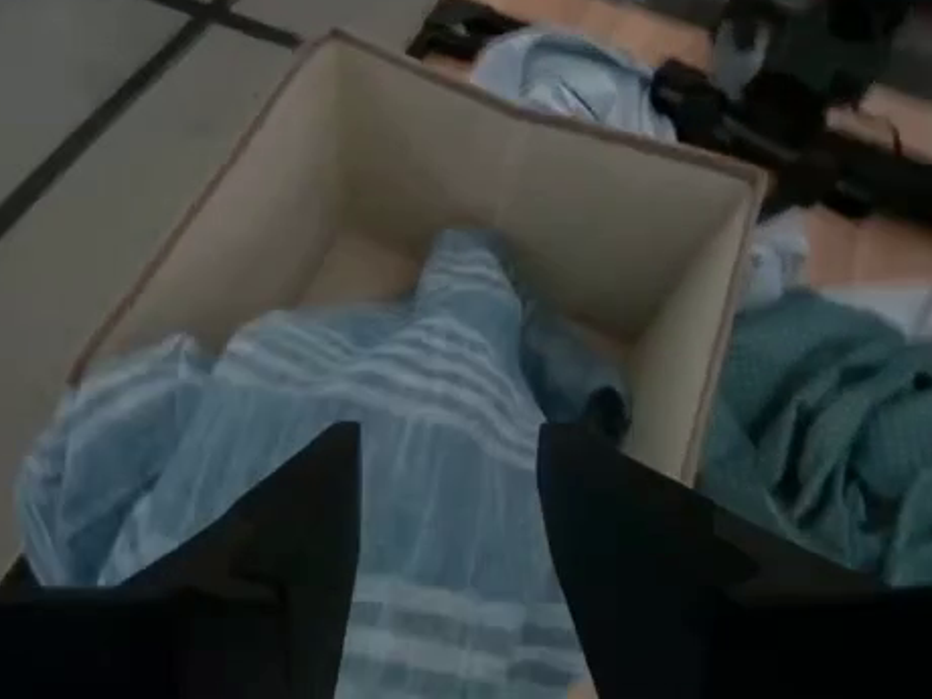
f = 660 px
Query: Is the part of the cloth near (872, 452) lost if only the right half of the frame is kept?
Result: No.
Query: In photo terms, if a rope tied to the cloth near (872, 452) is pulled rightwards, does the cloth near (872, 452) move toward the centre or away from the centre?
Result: Away from the centre.
